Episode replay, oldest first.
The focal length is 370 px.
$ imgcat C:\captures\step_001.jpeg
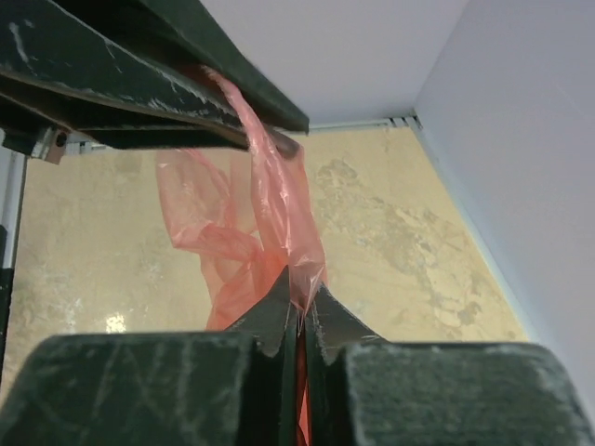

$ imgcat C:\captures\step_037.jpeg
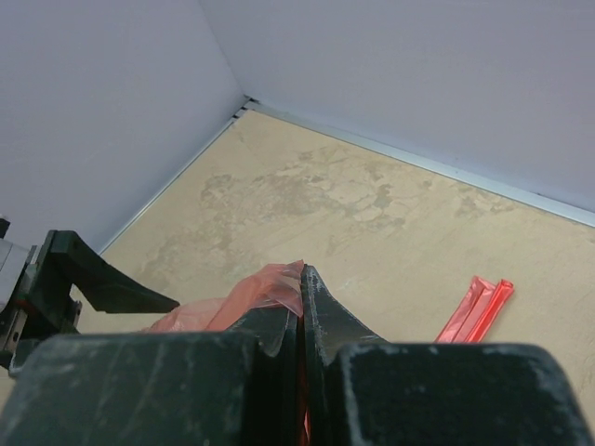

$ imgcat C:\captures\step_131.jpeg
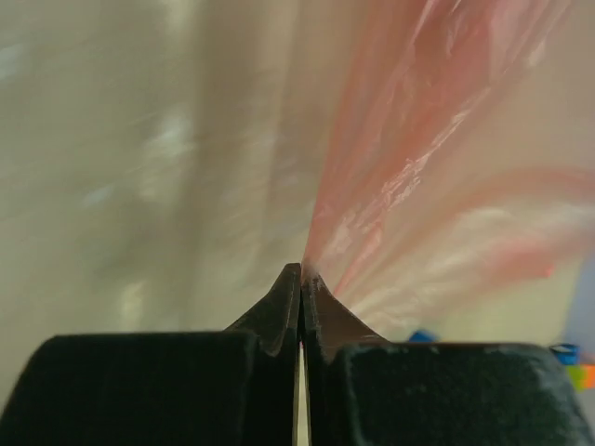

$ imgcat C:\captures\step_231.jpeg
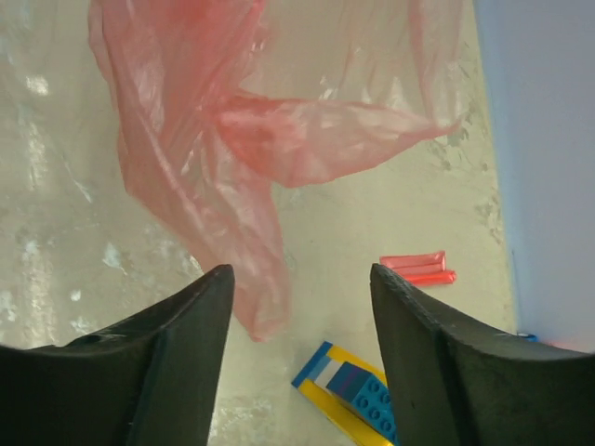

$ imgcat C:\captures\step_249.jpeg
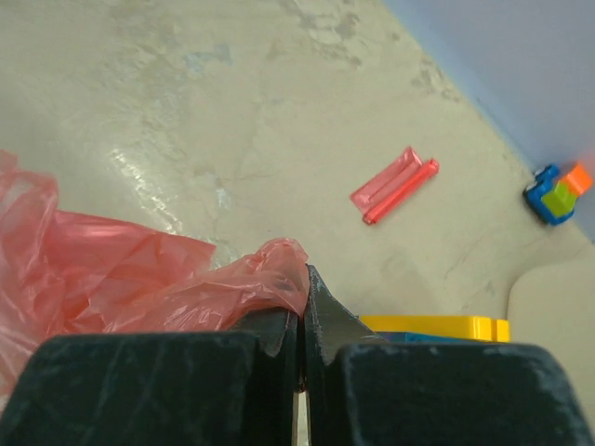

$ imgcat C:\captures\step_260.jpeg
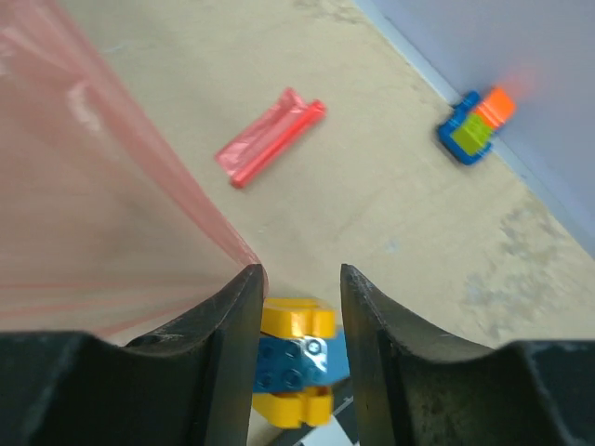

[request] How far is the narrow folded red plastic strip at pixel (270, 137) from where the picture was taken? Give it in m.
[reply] 0.367 m.
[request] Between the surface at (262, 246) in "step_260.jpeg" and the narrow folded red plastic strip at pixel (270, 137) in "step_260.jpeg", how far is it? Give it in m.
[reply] 0.109 m.
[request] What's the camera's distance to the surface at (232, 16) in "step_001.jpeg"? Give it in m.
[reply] 0.541 m.
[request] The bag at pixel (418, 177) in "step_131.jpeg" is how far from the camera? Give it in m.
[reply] 0.297 m.
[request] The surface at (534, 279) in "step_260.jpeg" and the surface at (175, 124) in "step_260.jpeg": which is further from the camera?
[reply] The surface at (534, 279) in "step_260.jpeg".
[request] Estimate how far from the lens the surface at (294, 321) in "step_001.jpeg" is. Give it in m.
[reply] 0.088 m.
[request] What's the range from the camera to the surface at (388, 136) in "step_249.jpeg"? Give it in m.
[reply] 0.453 m.
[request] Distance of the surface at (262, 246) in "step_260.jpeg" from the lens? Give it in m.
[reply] 0.355 m.
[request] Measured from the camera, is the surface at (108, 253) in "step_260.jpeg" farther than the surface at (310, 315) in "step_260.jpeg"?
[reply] Yes.
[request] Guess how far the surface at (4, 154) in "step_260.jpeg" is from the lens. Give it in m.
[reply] 0.304 m.
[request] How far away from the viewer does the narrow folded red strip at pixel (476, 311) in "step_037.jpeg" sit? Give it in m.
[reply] 0.442 m.
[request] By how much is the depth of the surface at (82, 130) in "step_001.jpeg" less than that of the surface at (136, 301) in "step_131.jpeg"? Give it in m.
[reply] 0.053 m.
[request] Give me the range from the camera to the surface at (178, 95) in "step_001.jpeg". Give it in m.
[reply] 0.110 m.
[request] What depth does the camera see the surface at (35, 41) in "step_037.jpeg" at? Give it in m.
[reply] 0.541 m.
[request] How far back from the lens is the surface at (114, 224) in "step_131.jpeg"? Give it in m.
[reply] 0.177 m.
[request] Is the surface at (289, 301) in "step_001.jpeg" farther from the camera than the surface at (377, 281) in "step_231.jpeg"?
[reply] No.
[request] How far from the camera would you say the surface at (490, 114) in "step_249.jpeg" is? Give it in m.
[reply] 0.516 m.
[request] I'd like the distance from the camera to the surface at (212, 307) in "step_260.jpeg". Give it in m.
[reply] 0.098 m.
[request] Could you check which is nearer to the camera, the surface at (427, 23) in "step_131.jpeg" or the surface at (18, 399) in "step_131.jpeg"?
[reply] The surface at (18, 399) in "step_131.jpeg".
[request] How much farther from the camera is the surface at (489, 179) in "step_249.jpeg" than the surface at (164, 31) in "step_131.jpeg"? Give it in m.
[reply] 0.306 m.
